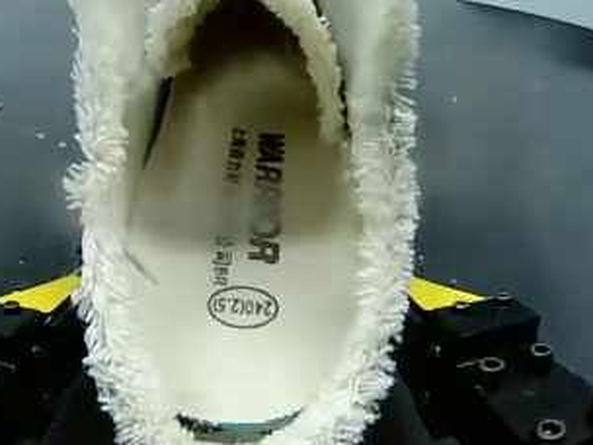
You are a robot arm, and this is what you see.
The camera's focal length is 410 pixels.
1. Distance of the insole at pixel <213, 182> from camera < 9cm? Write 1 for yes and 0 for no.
0
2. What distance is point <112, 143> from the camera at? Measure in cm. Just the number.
8.0
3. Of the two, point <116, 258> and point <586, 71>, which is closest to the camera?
point <116, 258>
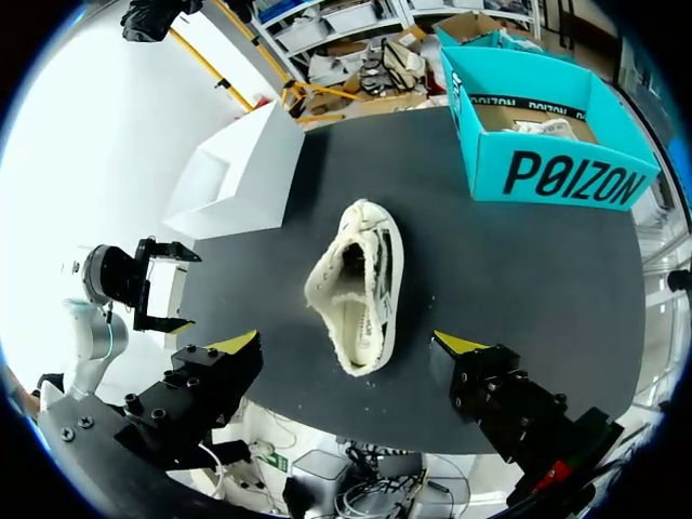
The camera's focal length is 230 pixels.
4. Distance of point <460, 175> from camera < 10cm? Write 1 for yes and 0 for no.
0
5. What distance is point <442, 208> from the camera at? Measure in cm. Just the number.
35.0
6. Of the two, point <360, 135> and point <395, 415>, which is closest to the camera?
point <395, 415>
